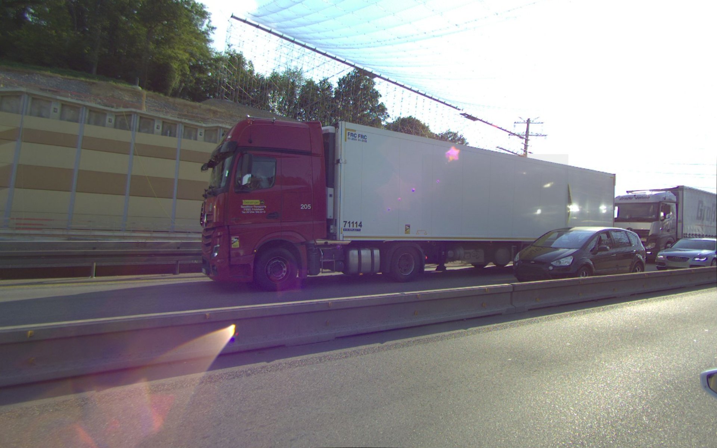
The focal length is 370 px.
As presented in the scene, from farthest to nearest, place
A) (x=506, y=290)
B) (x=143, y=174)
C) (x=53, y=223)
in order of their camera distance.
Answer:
(x=143, y=174) → (x=53, y=223) → (x=506, y=290)

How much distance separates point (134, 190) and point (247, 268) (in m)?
43.3

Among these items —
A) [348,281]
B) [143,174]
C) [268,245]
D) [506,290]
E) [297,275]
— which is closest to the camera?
[506,290]

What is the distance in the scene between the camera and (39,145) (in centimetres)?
3926

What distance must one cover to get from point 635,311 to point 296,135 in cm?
774

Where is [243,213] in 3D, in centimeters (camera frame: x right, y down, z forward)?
(-258, -28, 804)

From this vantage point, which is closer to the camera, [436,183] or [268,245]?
[268,245]

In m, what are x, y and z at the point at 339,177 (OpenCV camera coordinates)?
(-0.55, -1.18, 9.13)

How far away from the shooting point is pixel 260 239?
8.21 m

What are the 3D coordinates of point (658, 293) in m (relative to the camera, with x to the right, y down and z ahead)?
(7.13, 1.54, 8.84)

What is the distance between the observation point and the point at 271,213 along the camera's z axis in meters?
8.34

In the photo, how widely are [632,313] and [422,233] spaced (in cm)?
526

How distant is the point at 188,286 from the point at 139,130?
147 feet

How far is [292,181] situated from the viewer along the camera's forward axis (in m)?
8.59

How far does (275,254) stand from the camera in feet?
27.5

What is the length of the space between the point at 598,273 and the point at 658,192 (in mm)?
15098

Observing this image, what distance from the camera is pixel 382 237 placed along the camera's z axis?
32.1ft

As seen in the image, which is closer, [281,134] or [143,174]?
[281,134]

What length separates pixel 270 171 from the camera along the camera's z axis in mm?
8530

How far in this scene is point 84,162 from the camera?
41.2 meters

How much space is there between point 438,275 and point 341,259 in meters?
3.33

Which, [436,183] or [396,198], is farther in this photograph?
[436,183]

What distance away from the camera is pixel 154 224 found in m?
44.2
